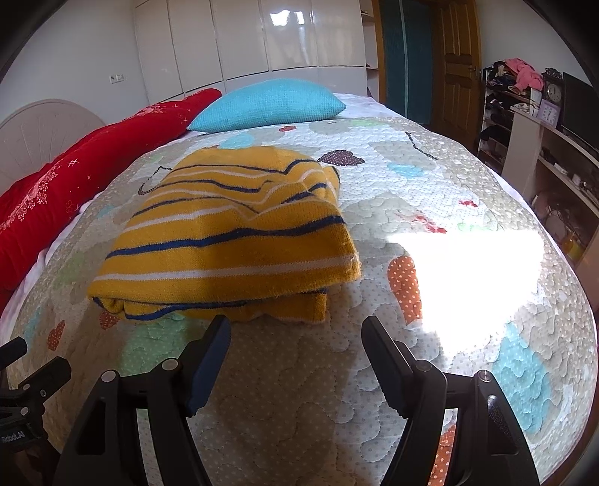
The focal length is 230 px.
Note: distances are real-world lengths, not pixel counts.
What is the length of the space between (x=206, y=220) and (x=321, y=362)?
112 mm

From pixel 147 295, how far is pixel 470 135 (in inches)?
107.74

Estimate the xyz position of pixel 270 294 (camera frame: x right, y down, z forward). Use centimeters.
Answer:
(-1.3, 2.0, 12.0)

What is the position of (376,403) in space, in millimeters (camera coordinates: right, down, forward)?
(46, 83, 105)

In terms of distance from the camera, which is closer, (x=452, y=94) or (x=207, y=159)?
(x=207, y=159)

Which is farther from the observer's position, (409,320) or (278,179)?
(278,179)

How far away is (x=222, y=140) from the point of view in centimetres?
49.4

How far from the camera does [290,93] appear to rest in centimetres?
48.8

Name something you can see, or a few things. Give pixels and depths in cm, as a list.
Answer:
- yellow striped sweater [228,239]: 12.4 cm
- quilt [374,393]: 11.0 cm

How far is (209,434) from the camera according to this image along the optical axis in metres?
0.098

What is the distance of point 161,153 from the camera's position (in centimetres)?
53.1

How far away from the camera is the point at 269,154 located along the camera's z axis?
0.235 meters

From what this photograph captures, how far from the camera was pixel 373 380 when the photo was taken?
0.116m

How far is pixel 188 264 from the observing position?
12.4 centimetres

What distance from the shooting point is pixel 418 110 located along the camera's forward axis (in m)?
2.357

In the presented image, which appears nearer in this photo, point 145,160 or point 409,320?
point 409,320

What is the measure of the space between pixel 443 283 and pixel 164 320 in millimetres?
224

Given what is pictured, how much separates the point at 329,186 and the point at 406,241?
4.03 inches
